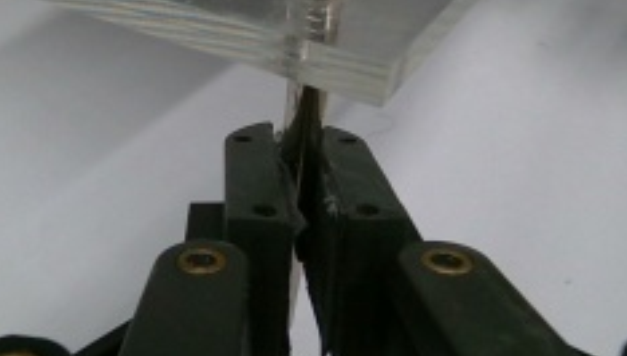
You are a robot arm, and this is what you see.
Is the spot at (470, 62) more remote from the camera than the thin metal pin at (306, 105)?
Yes.
Give an estimate of the distance between the spot at (470, 62) and the thin metal pin at (306, 105). Use m. Round it. Reply in plain English.
Looks like 0.17 m.
What's the depth to the spot at (478, 311) in m? Round it. Reply in plain English.
Estimated at 0.07 m.
